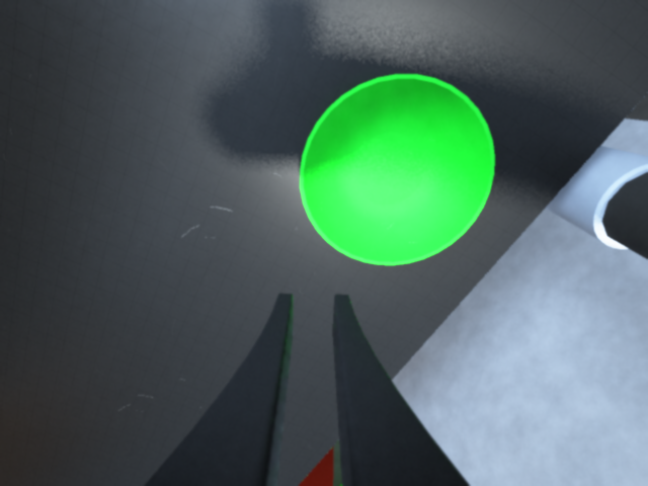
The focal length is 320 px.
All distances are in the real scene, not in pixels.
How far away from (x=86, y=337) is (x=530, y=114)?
0.581 meters

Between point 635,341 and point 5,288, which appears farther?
point 635,341

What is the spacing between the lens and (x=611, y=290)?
1.893 ft

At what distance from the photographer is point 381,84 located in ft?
0.832

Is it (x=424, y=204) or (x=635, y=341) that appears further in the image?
(x=635, y=341)

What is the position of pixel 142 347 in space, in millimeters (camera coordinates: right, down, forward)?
(-247, 143, 440)

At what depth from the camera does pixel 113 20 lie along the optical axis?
27.5 centimetres

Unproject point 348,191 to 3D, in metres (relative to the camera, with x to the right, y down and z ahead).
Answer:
(0.025, -0.052, 0.330)

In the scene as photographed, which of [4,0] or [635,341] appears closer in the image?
[4,0]

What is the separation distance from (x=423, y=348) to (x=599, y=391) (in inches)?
19.80

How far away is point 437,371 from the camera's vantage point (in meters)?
0.896

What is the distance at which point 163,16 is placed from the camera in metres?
0.273

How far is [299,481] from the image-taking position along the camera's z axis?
0.568m

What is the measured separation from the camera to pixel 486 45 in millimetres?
274

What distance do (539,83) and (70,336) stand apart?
0.613 meters

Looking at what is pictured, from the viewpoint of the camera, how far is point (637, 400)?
476 mm

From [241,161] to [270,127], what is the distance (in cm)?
4.6
